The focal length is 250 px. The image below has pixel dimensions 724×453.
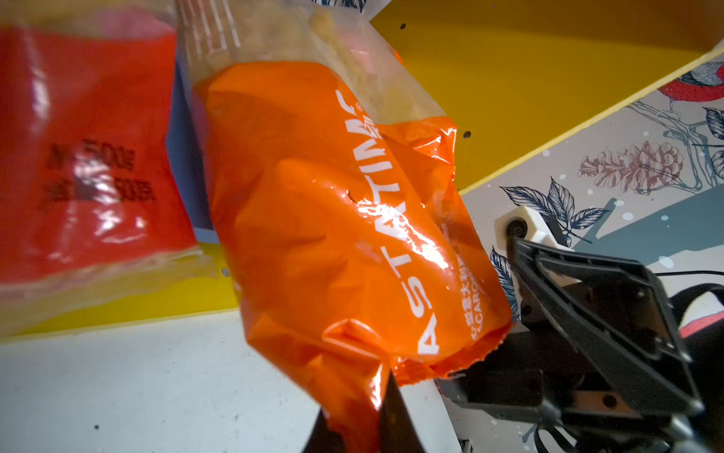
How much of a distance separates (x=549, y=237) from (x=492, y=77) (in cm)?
13.1

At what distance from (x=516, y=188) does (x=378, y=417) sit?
74.4cm

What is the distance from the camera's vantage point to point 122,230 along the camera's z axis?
69 mm

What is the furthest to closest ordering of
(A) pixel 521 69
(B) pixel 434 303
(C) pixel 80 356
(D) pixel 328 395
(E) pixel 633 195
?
(E) pixel 633 195 > (A) pixel 521 69 > (C) pixel 80 356 > (B) pixel 434 303 > (D) pixel 328 395

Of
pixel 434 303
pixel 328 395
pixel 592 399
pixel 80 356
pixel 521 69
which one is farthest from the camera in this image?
pixel 521 69

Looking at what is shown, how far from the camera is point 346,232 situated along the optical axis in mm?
78

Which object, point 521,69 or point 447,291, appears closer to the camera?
point 447,291

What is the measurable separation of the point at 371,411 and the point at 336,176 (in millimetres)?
62

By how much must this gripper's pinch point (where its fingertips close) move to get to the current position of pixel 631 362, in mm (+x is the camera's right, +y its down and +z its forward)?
(102, -1, 0)

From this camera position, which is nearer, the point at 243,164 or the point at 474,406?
the point at 243,164

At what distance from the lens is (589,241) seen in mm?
585

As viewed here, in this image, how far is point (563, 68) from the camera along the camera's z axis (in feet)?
0.639

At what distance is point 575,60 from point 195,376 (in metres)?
0.381

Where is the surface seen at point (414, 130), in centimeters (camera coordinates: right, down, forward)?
(2.9, -4.5, 13.5)

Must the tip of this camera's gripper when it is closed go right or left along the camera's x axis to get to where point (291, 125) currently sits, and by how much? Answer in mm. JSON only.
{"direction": "left", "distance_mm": 25}

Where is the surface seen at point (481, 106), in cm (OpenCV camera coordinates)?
(10.3, -9.2, 21.7)

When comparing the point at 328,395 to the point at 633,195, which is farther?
the point at 633,195

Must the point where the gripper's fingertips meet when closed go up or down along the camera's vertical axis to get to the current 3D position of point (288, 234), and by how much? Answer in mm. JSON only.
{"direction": "up", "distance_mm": 47}

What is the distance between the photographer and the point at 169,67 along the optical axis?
0.326ft

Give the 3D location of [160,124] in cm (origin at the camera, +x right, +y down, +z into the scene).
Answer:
(-7.1, -3.2, 9.1)

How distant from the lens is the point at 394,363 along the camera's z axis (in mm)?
74

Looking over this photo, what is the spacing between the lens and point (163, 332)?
20.5cm

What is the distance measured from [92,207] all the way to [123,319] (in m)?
0.166

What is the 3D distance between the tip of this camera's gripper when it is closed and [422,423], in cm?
51.6

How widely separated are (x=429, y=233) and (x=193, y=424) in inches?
9.15

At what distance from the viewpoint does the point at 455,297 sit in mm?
95

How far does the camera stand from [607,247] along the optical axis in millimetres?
568
